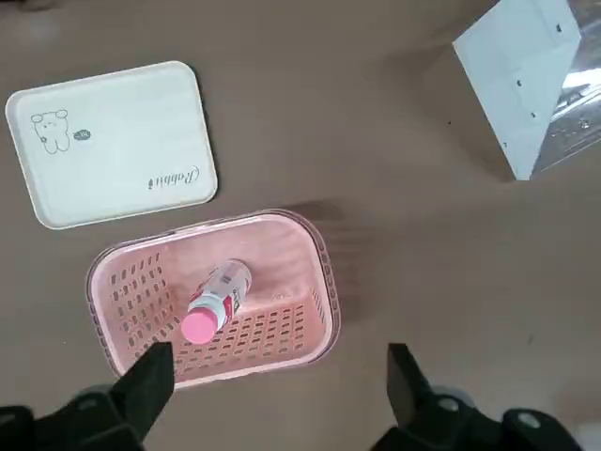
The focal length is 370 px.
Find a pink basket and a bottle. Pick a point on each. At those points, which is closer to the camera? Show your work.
Pink basket: at (143, 282), depth ≈ 54.0 cm
Bottle: at (213, 304), depth ≈ 43.3 cm
Depths: 43.3 < 54.0
Closer to the camera: bottle
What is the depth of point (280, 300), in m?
0.612
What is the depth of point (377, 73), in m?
0.560
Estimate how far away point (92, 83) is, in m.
0.564
